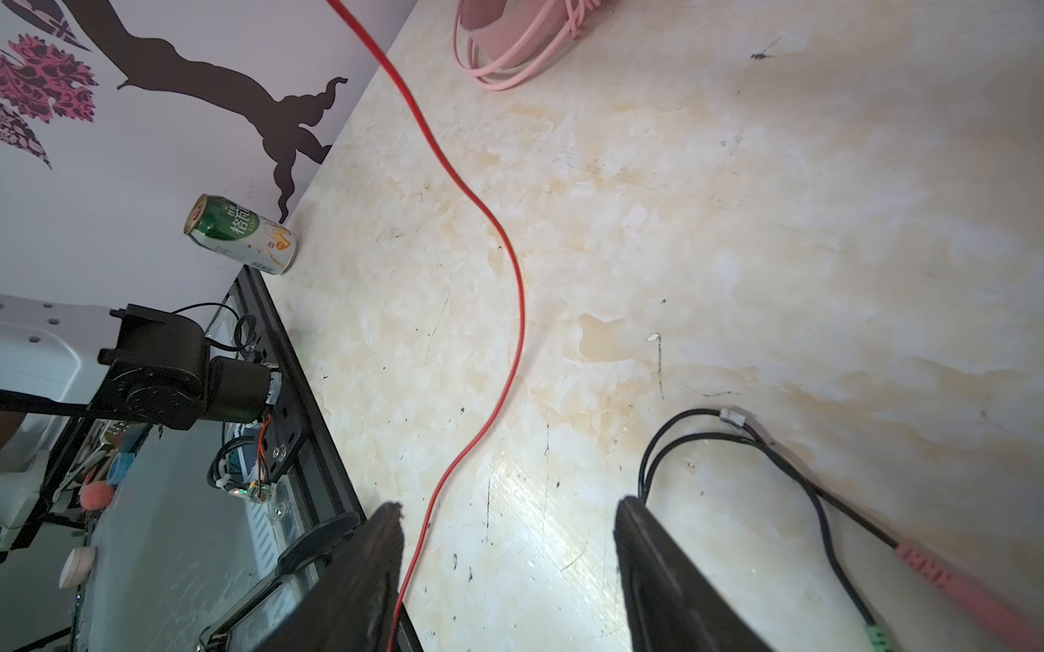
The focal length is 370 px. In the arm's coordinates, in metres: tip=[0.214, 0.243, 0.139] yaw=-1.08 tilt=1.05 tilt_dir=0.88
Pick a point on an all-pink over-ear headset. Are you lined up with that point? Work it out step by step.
All-pink over-ear headset: pixel (509, 37)
Where the gripper would land if lowered vertically: (636, 509)
Error right in the image ≈ -0.039 m
Error up in the image ≈ 0.345 m
Image right, in the arm's axes = (cos(yaw), sin(yaw)) = (cos(-1.08), sin(-1.08)) = (0.471, -0.882)
Image up, in the arm's axes = (-sin(yaw), cos(yaw)) = (0.882, 0.471)
Move = error right · image right + error up · image up = -0.039 · (0.471, -0.882) + 0.345 · (0.882, 0.471) = (0.286, 0.197) m
Goal = tip + move = (0.214, 0.243) + (0.286, 0.197) = (0.500, 0.440) m
Distance to move = √(0.286² + 0.197²) = 0.347 m
Lined up (within 0.02 m)? 0.347 ≥ 0.02, so no
